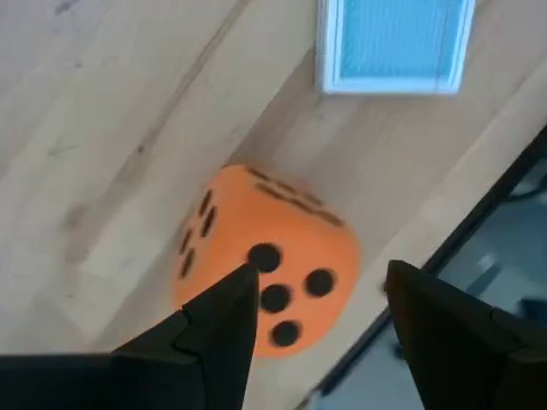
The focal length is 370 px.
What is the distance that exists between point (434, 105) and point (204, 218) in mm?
170

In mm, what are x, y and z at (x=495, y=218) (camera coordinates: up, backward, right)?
(-11, -294, 181)

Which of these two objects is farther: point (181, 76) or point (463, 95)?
point (463, 95)

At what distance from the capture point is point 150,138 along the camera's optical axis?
0.215 metres

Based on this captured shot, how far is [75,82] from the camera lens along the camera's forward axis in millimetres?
197

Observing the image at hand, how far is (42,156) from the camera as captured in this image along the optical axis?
0.679ft

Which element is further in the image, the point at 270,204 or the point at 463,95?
the point at 463,95

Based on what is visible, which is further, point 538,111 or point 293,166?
point 538,111

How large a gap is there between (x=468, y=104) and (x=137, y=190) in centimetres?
22.7

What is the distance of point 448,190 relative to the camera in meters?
0.275

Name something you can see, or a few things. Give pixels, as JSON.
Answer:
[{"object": "orange die", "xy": [266, 273]}]

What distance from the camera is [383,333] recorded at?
1.035 ft

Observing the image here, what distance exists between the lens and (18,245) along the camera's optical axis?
22.2 cm

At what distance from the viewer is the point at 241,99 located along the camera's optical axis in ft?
0.714

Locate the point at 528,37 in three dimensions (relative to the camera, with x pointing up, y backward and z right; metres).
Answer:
(0.113, -0.241, 0.171)

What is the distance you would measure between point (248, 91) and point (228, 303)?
0.165 m

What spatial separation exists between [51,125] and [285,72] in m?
0.132

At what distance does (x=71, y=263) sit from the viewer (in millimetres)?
233
